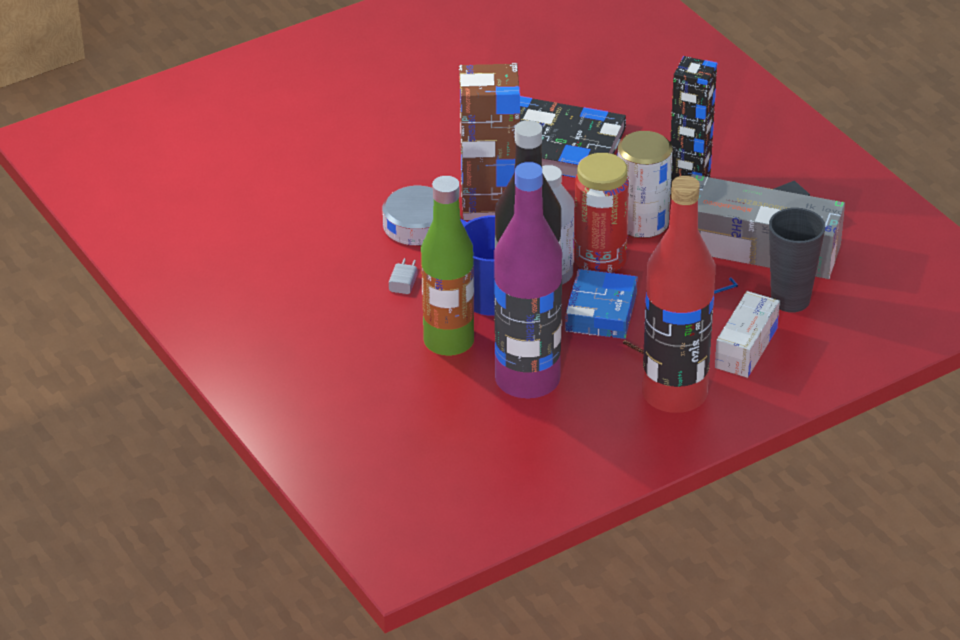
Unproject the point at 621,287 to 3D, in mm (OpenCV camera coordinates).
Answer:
(169, -39, 3220)

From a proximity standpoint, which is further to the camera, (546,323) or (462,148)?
(462,148)

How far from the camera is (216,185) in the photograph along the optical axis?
3424mm

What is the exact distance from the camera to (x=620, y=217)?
322.8cm

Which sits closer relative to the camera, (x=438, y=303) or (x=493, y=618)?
(x=438, y=303)

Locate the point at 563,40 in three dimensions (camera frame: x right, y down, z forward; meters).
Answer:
(0.113, -0.379, 3.663)

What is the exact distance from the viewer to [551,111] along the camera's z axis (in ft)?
11.488

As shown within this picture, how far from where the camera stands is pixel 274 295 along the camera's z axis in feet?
10.688

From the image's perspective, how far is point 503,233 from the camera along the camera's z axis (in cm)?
301.5

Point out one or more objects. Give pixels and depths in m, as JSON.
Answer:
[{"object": "can", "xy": [647, 182], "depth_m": 3.274}, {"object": "box", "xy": [692, 117], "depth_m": 3.311}]

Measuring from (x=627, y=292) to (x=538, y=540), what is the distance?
403mm

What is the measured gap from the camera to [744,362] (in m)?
3.125

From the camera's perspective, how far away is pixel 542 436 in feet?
10.056

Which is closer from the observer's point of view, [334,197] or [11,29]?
[334,197]

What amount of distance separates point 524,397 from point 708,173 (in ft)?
1.504

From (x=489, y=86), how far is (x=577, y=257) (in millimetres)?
233

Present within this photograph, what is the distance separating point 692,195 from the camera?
9.579ft

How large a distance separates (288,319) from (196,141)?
0.382 m
